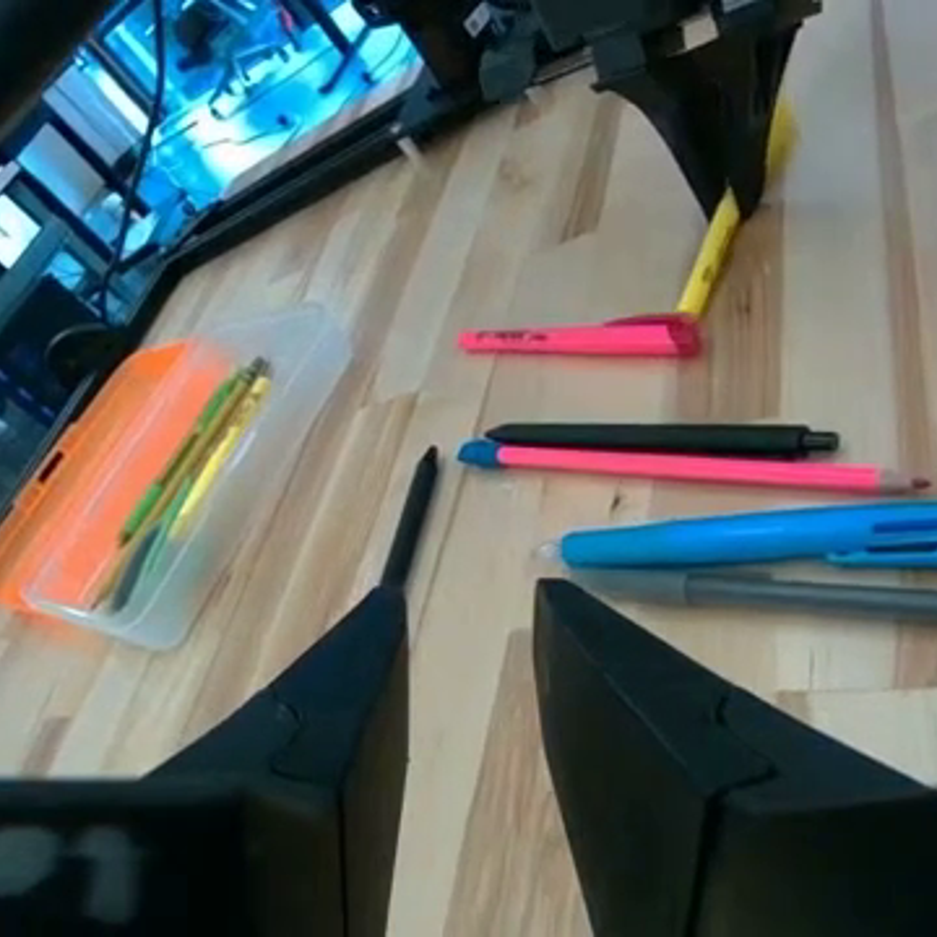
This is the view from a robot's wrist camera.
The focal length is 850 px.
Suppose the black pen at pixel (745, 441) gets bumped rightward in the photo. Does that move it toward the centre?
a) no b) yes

a

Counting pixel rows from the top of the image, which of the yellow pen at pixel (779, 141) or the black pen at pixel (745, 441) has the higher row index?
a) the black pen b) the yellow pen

a

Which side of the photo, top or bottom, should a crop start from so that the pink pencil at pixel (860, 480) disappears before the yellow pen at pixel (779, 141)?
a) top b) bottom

b

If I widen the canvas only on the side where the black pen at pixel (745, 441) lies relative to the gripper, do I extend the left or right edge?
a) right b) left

a

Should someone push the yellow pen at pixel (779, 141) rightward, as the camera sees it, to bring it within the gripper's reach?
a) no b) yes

a

